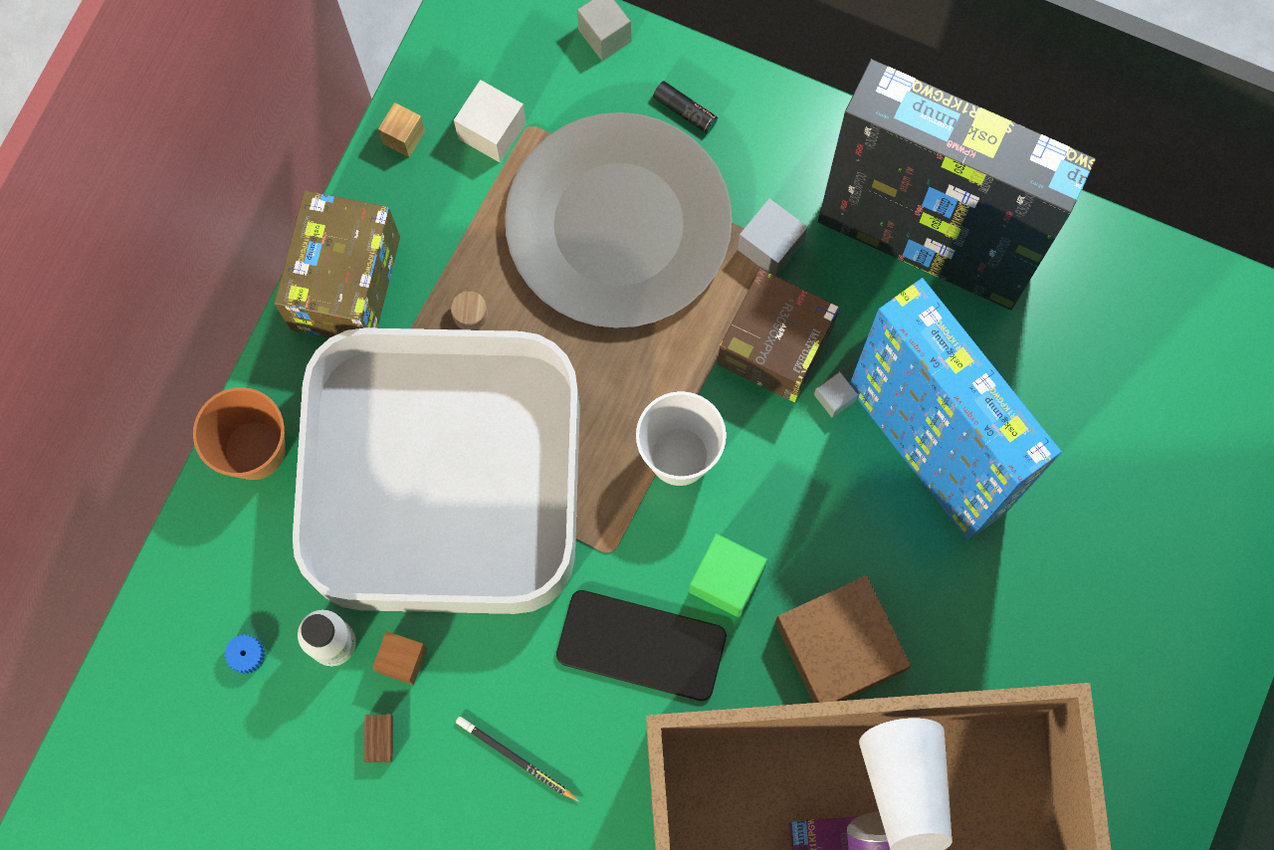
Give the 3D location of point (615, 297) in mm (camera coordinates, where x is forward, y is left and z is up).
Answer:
(2037, 22, 131)

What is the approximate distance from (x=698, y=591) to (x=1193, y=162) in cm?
73.5

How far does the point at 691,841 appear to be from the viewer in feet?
6.29

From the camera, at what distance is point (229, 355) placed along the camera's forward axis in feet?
8.88

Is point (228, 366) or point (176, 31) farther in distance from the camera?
point (228, 366)

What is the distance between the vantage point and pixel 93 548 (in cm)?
250.7

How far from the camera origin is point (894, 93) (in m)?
1.78

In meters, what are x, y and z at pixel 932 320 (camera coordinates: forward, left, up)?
(1.752, -0.261, 0.092)

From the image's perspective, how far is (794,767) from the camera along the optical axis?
1.93m

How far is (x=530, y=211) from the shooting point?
2055mm

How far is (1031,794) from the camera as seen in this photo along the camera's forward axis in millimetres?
1925

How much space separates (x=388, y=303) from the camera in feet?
6.72

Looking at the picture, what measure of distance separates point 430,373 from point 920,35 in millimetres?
648

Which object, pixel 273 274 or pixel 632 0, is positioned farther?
pixel 273 274

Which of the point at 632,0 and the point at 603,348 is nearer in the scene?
the point at 603,348

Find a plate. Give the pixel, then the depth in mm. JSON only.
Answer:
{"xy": [618, 220], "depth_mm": 2061}

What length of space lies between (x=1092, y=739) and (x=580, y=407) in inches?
23.79

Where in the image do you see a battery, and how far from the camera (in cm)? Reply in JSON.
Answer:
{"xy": [685, 106], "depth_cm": 207.5}

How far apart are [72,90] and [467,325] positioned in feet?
1.46
